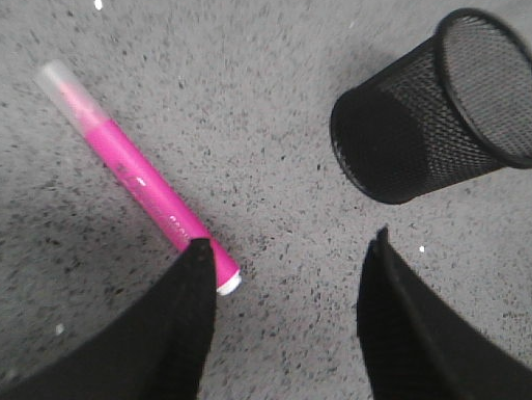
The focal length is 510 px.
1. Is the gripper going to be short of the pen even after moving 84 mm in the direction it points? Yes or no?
yes
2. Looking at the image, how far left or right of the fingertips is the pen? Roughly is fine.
left by 71 mm
